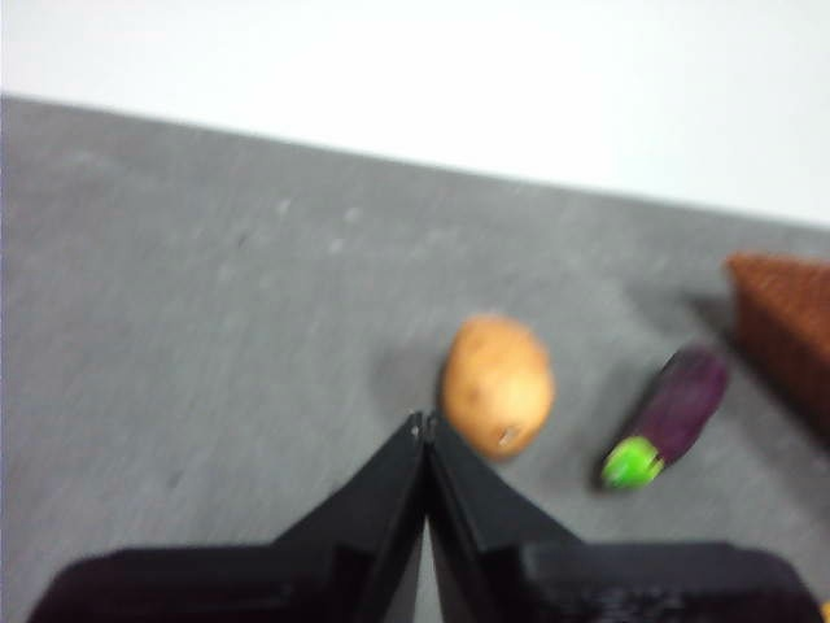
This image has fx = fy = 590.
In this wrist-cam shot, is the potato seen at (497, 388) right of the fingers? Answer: Yes
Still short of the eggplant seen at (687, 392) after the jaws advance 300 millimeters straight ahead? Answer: No
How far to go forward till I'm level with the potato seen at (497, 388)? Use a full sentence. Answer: In the pointing direction, the distance still to close between the jaws and the potato seen at (497, 388) is 16.5 centimeters.
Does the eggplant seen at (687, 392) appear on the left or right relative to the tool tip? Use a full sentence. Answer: The lateral correction needed for the eggplant seen at (687, 392) is to the right.
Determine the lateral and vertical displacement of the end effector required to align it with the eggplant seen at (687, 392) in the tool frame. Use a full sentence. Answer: In the end effector's frame, pointing the fingers straight at the eggplant seen at (687, 392) calls for a shift of 16.4 centimeters to the right and 10.4 centimeters down.
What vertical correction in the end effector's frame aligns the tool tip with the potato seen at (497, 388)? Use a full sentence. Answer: The up/down move of the end effector in its own frame that lines it up with the potato seen at (497, 388) is 7.6 centimeters down.
